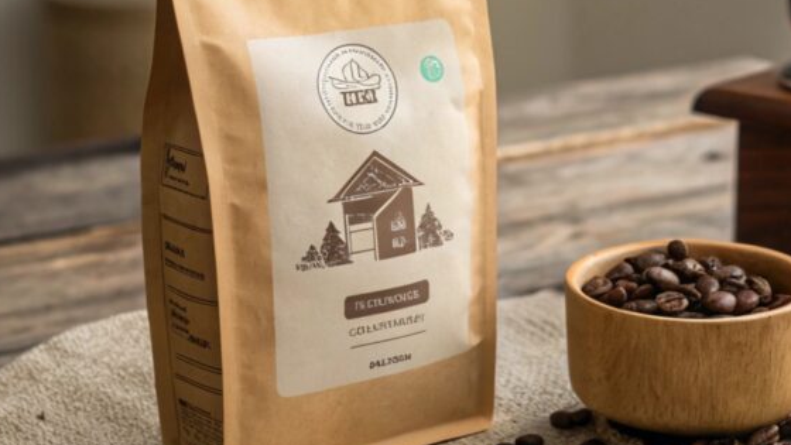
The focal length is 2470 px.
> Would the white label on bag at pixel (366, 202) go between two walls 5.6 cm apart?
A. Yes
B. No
B. No
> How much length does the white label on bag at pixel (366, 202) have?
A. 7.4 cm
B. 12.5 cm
B. 12.5 cm
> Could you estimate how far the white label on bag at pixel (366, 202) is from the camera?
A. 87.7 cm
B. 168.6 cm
A. 87.7 cm
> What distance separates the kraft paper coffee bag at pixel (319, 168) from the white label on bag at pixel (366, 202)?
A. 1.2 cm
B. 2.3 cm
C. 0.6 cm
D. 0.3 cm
B. 2.3 cm
